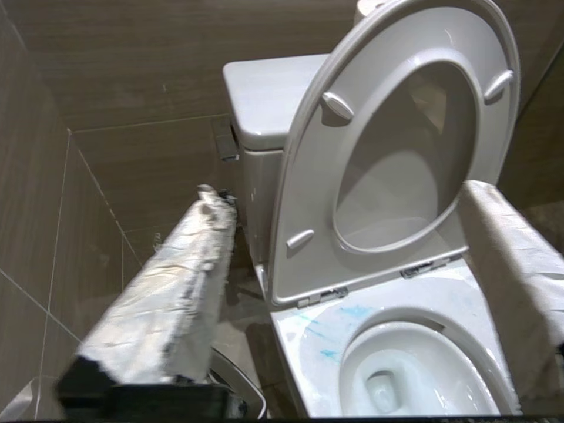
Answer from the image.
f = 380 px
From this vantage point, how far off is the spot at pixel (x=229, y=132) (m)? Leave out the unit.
0.517
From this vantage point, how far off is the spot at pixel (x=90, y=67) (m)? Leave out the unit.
0.629
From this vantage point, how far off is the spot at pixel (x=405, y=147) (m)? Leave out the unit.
0.539
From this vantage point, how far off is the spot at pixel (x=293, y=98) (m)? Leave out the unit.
0.511
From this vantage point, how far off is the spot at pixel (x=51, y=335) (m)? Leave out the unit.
0.494
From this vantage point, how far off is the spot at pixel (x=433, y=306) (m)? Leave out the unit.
0.675
